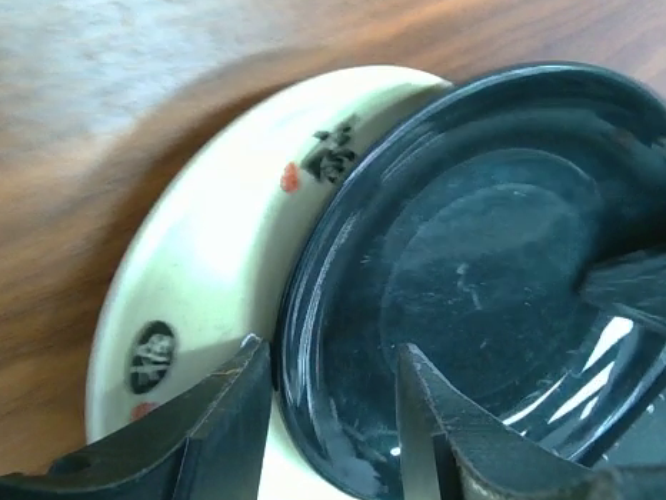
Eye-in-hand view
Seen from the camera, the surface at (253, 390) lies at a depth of 12cm.
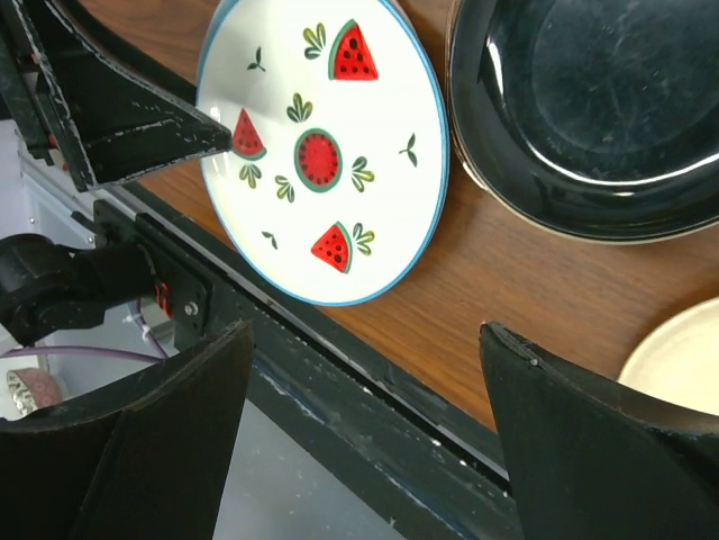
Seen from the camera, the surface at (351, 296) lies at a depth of 30cm.
